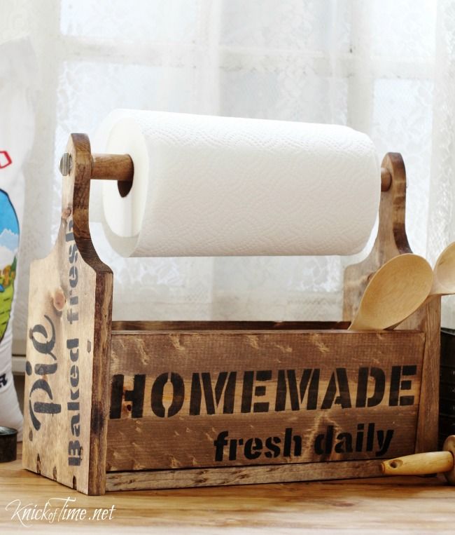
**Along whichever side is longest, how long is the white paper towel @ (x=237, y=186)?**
about 25.8 centimeters

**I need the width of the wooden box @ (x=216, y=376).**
about 37.9 centimeters

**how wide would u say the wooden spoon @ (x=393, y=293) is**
about 5.3 centimeters

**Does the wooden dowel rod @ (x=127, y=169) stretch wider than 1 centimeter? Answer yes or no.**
yes

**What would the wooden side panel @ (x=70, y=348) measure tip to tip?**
about 31.8 centimeters

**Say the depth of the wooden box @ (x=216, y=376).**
about 102.0 centimeters

